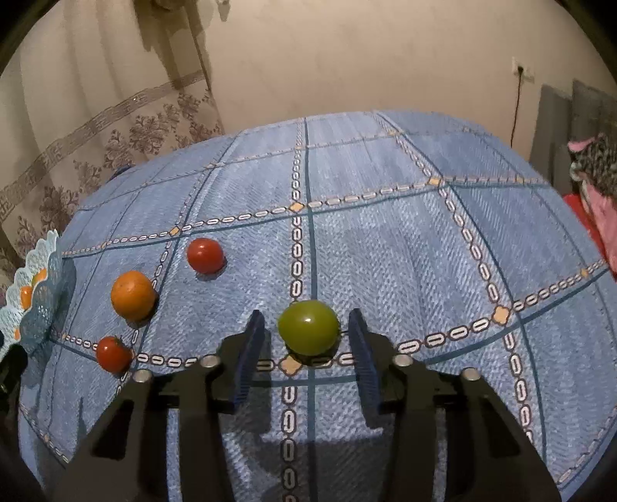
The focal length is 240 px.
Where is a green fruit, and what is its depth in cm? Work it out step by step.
Pixel: (309, 328)
Edges: (288, 306), (329, 348)
Size in the image = sqrt((329 - 288)^2 + (348 - 306)^2) = 59 px
True size ≈ 2.8 cm
Distance from the camera = focal length * true size / size in the image = 240 * 2.8 / 59 = 11.4 cm
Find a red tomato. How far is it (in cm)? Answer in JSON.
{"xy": [204, 253], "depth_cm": 15.7}
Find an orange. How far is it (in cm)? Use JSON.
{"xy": [134, 295], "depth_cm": 13.7}
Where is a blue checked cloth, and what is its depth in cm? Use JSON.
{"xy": [408, 218], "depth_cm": 16.8}
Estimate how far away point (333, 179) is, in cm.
22.0
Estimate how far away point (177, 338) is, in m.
0.137
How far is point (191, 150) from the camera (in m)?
0.385
